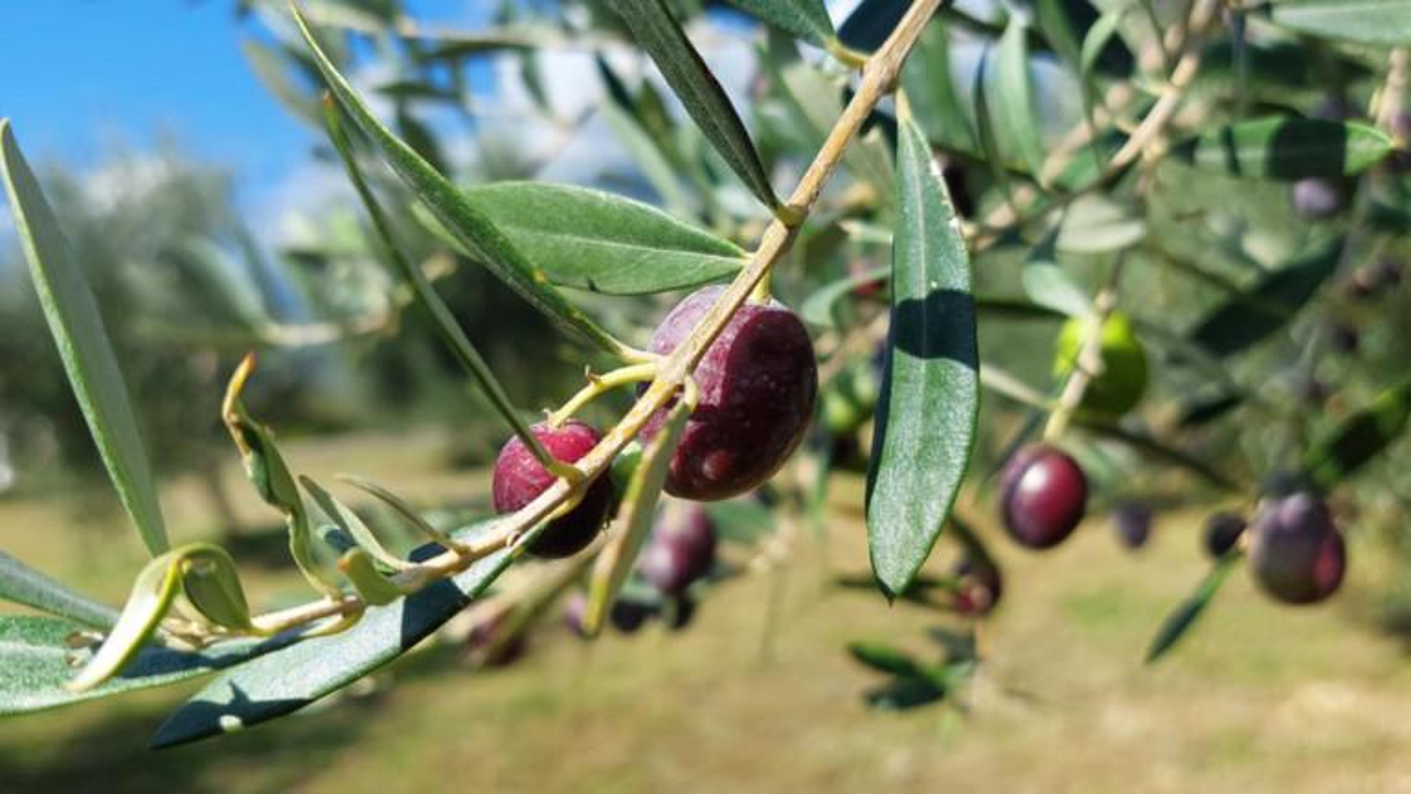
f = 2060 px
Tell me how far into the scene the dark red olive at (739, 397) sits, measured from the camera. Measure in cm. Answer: Looks like 21.7 cm.
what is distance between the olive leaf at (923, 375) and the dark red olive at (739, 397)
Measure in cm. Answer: Roughly 2.1 cm.
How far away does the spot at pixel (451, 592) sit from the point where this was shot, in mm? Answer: Around 204 mm.
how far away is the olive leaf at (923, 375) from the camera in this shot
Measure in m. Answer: That's 0.223 m.
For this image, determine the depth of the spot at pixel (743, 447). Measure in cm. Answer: 21.7 cm or so.
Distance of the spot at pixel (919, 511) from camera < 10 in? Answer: Yep.
